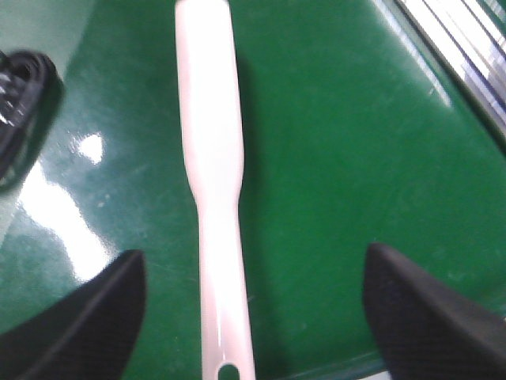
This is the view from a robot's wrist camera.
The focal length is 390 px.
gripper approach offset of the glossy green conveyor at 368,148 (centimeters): 21
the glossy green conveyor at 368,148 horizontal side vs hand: right
